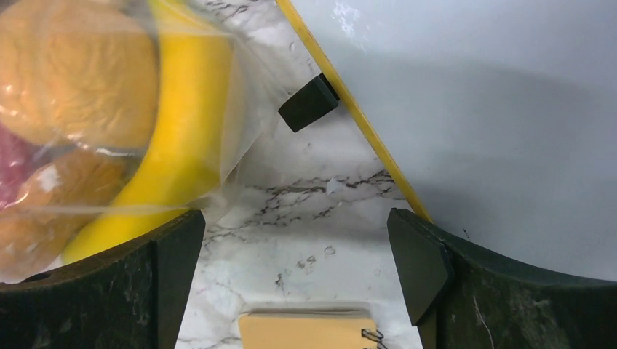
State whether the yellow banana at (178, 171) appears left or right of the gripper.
left
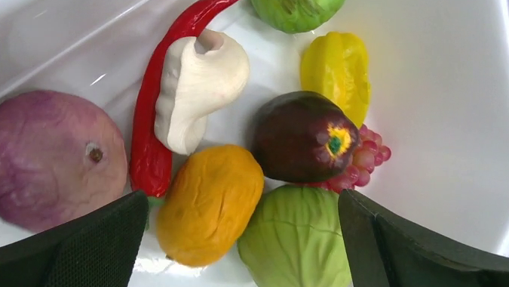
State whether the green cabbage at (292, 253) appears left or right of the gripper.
right
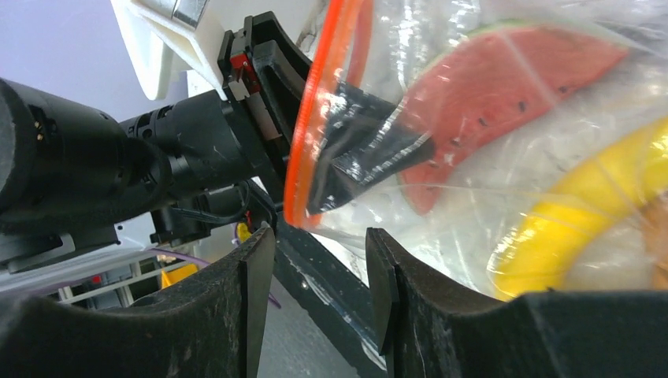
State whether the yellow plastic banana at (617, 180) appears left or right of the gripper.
right
